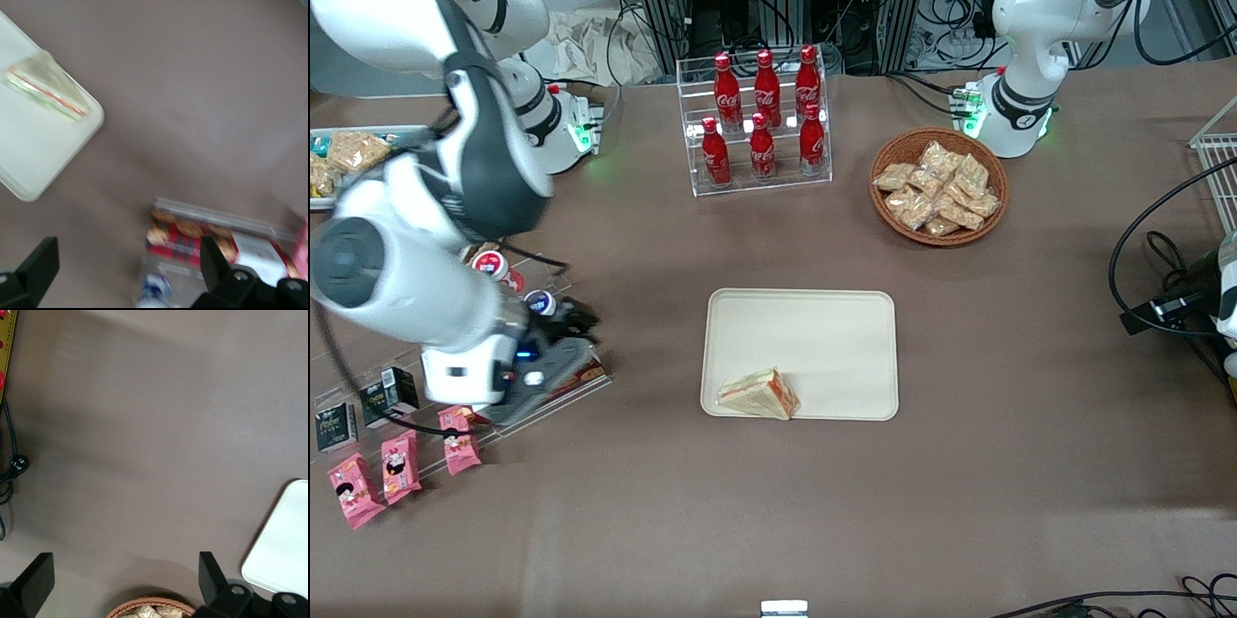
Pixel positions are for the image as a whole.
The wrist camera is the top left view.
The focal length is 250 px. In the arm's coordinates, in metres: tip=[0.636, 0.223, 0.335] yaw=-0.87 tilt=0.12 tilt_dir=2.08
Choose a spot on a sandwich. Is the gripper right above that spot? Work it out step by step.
Sandwich: pixel (45, 94)
Going straight down, the gripper lands at: (163, 162)
Offset right in the image ≈ -0.198 m
Offset up in the image ≈ 0.130 m
Image right, in the arm's axes = (cos(yaw), sin(yaw)) = (cos(-0.87), sin(-0.87)) = (0.645, -0.764)
Image up, in the arm's axes = (-sin(yaw), cos(yaw)) = (0.764, 0.645)
Move = offset right × image right + offset up × image up = -0.198 × (0.645, -0.764) + 0.130 × (0.764, 0.645) = (-0.028, 0.235) m
Goal = tip + move = (0.636, 0.223) + (-0.028, 0.235) = (0.608, 0.458) m
Length of the move = √((-0.028)² + 0.235²) = 0.237 m
Lined up (within 0.02 m)? 0.237 ≥ 0.02, so no
